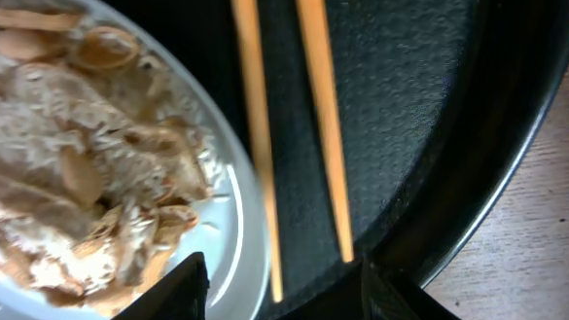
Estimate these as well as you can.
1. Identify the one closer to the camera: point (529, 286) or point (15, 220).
Point (15, 220)
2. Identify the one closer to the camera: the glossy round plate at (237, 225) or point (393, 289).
Point (393, 289)
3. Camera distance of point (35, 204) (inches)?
About 4.3 in
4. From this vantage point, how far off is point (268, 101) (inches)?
About 4.6 in
